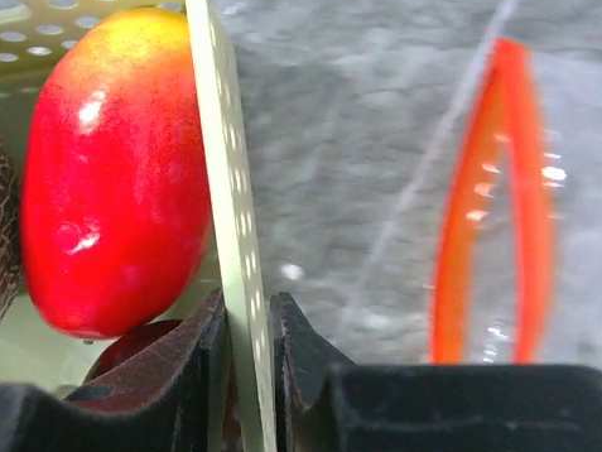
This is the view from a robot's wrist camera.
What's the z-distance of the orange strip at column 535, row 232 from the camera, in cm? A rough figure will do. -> 14cm or so.
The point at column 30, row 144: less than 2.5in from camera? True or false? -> False
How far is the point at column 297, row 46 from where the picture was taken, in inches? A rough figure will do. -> About 8in from the camera.
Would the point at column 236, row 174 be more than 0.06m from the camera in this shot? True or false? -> True
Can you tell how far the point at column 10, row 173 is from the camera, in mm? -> I'd estimate 169mm.
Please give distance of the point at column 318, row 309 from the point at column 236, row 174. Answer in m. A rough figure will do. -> Looks like 0.08m.
